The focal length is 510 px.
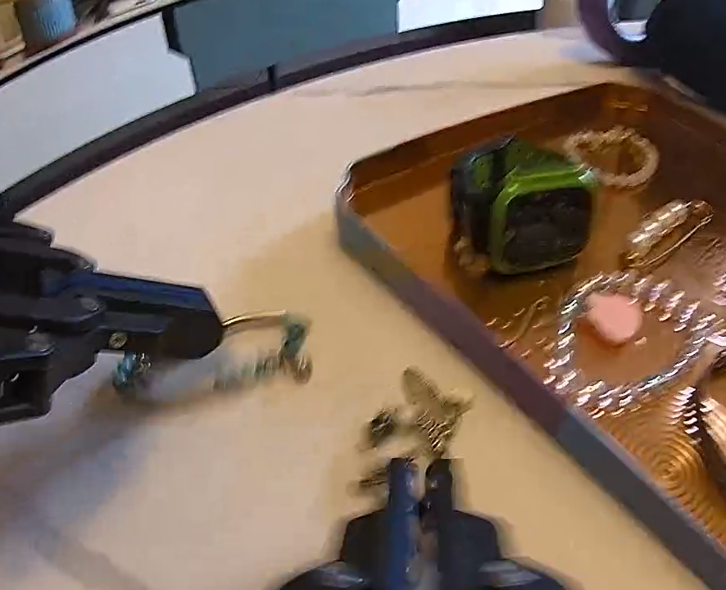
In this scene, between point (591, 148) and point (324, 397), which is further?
point (591, 148)

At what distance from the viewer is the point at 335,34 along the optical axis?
1158 millimetres

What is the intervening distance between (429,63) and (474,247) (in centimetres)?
24.9

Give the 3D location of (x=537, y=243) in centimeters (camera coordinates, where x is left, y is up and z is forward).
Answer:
(-6.4, 2.0, 17.9)

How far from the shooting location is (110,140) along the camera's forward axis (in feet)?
3.32

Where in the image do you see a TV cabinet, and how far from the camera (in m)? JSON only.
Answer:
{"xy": [278, 6], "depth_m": 1.030}

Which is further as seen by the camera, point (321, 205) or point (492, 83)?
point (492, 83)

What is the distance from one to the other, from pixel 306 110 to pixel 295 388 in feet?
0.72

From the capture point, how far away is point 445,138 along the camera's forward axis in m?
0.24

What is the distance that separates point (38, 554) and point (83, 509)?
0.03m

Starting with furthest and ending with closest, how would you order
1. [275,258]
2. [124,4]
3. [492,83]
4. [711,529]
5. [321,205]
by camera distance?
[124,4] > [492,83] > [321,205] > [275,258] > [711,529]

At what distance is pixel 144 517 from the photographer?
0.440ft

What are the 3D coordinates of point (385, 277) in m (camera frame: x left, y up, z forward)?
(-0.008, 0.007, 0.188)

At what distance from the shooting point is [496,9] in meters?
1.35

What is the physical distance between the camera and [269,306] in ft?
0.63

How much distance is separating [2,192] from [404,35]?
110.2 centimetres

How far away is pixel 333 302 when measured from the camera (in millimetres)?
189

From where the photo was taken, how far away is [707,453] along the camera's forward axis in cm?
12.3

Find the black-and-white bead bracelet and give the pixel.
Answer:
(415, 412)
